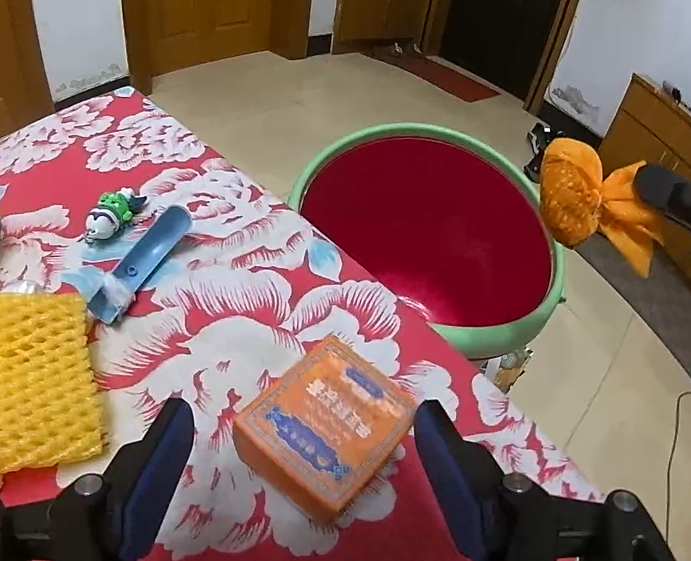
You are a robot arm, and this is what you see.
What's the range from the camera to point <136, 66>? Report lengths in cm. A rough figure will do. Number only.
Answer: 136
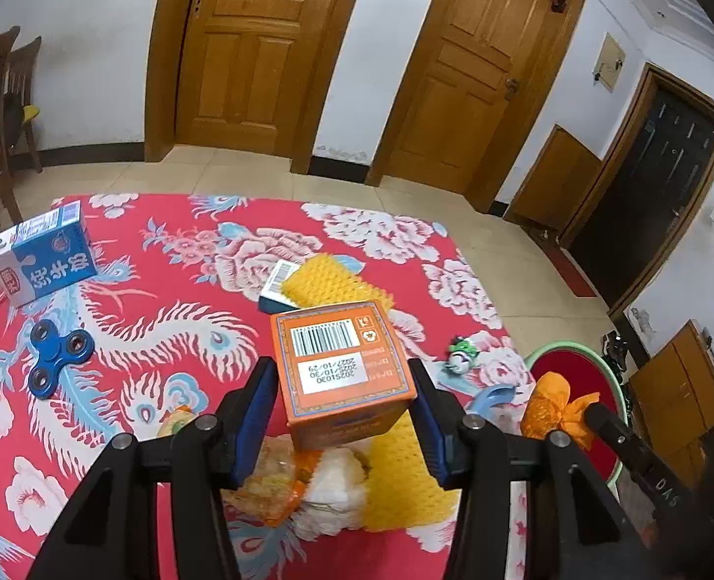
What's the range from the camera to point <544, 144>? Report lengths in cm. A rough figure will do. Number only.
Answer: 168
